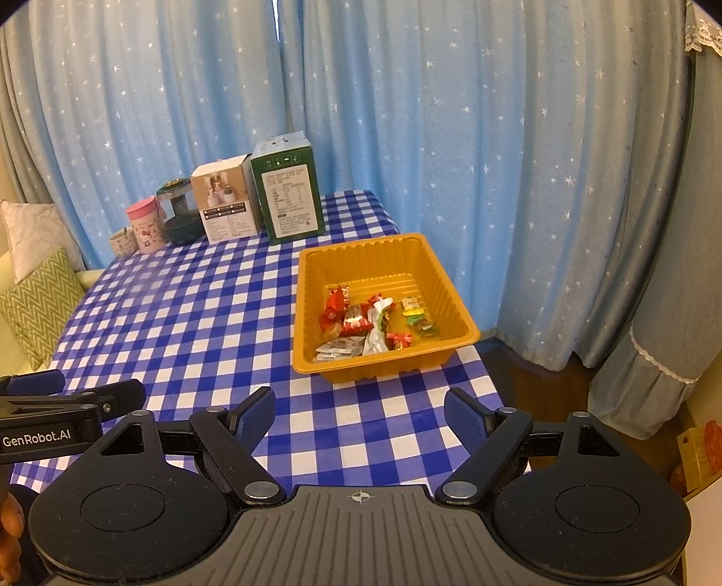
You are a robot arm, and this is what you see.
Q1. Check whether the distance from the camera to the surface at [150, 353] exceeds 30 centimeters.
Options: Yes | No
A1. Yes

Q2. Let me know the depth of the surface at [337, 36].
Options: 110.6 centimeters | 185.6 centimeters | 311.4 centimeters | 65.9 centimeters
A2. 65.9 centimeters

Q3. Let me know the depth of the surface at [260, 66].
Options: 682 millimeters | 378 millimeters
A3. 682 millimeters

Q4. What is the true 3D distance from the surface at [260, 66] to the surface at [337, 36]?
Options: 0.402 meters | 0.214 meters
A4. 0.214 meters

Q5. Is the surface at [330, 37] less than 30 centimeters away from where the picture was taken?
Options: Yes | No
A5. No

